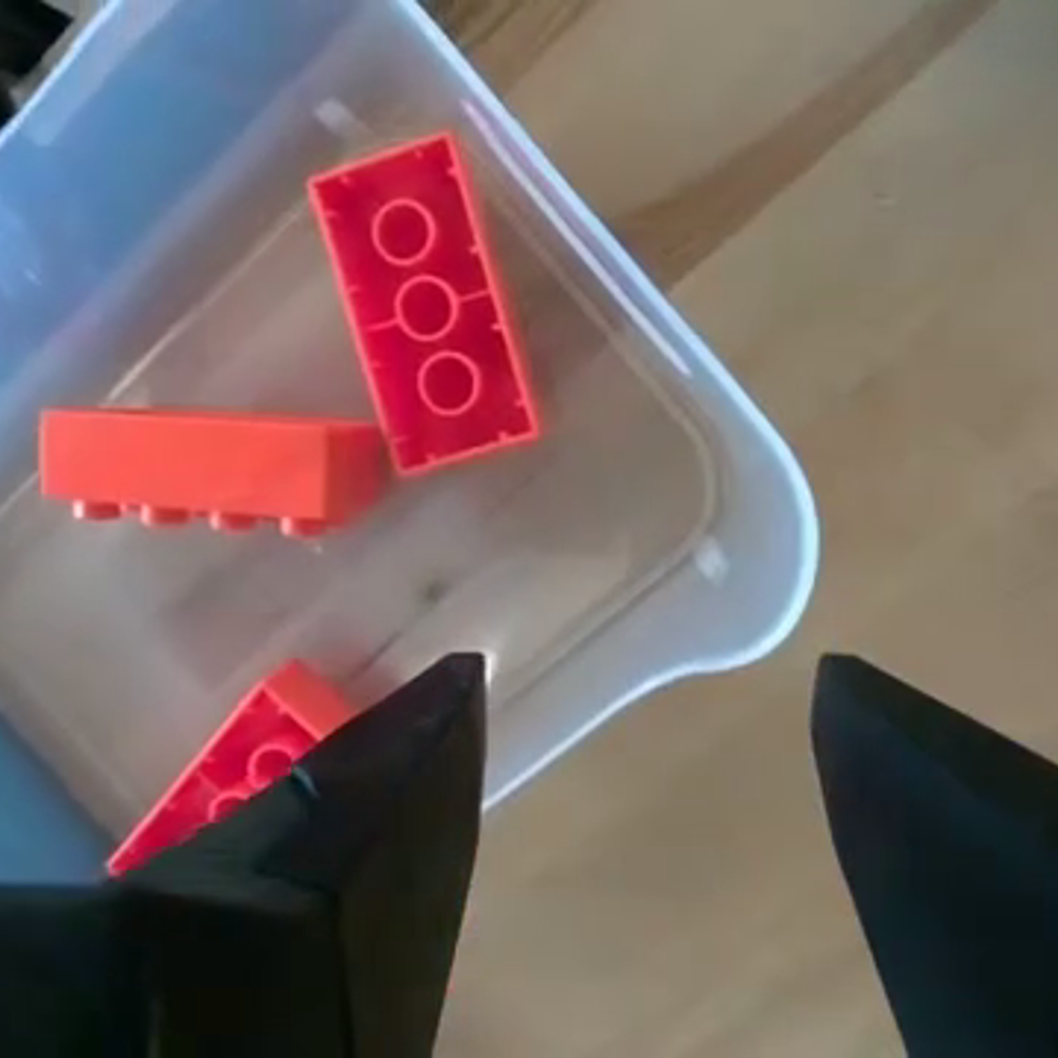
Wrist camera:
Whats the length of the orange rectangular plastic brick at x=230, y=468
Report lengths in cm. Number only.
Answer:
7.3
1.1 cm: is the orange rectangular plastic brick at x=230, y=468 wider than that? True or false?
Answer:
true
